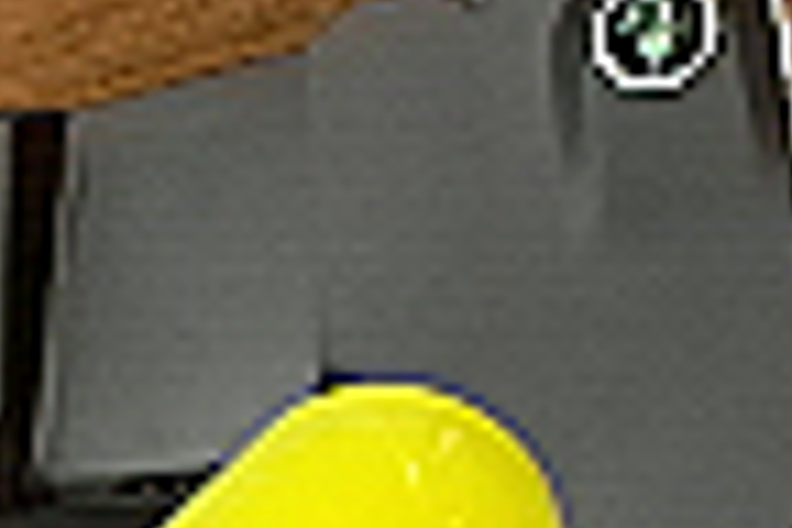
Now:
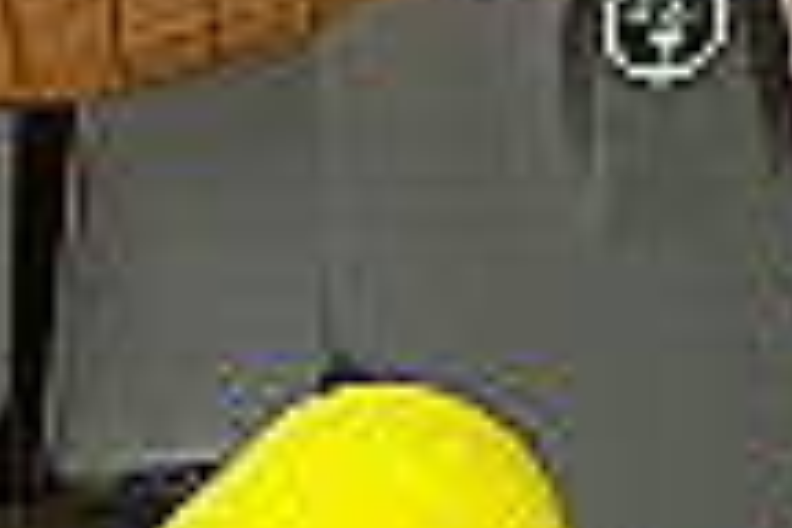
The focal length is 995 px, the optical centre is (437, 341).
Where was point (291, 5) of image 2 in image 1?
out of view
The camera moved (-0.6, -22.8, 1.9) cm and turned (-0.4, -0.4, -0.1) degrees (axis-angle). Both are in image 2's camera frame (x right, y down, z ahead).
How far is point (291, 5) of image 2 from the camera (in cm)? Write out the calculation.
Same point in image 1: out of view, so can't triangulate
Estimated depth ≈ 80.7 cm
